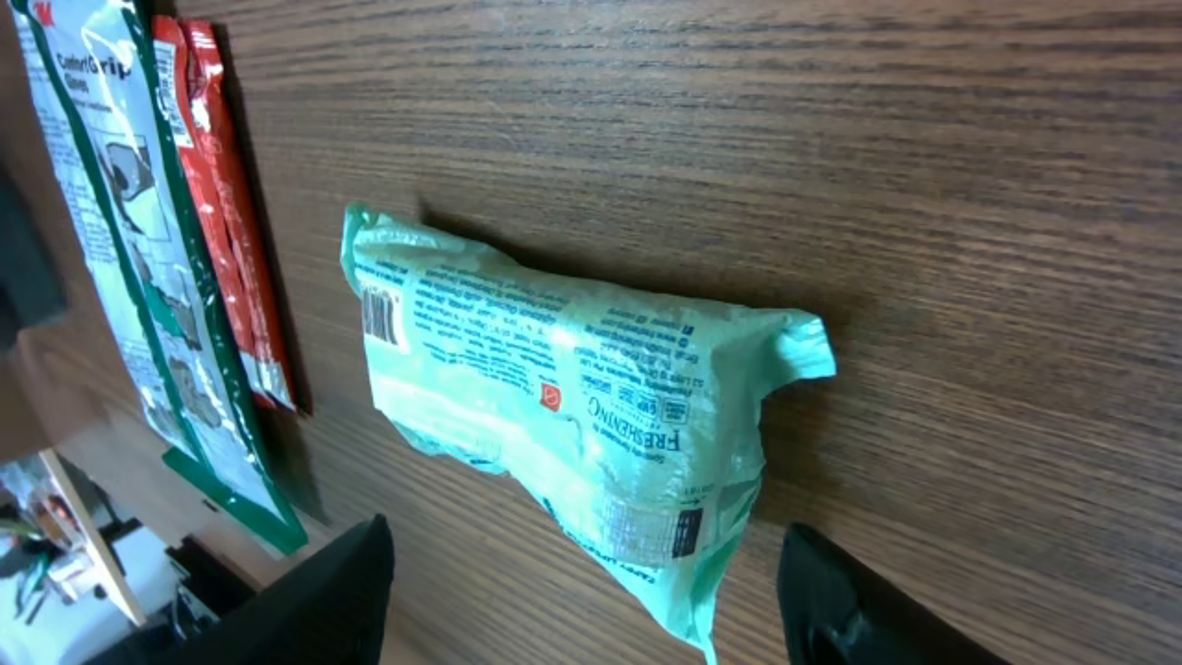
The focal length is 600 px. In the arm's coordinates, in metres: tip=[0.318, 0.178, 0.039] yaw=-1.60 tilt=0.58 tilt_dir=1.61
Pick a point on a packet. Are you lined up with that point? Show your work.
Packet: pixel (584, 385)
Spot straight below the gripper: (635, 490)
Error right in the picture: about -0.013 m
Error up in the picture: about 0.017 m
Picture right, in the arm's axes = (cos(yaw), sin(yaw)) = (cos(-1.60), sin(-1.60)) = (-0.029, -1.000)
Picture up, in the arm's axes = (-sin(yaw), cos(yaw)) = (1.000, -0.029)
Move = error right * picture right + error up * picture up = -0.013 * (-0.029, -1.000) + 0.017 * (1.000, -0.029) = (0.017, 0.013) m
Goal = tip + move = (0.318, 0.178) + (0.017, 0.013) = (0.335, 0.191) m
Distance to move = sqrt(0.017^2 + 0.013^2) = 0.021 m
Lined up (within 0.02 m)? 0.021 >= 0.02, so no
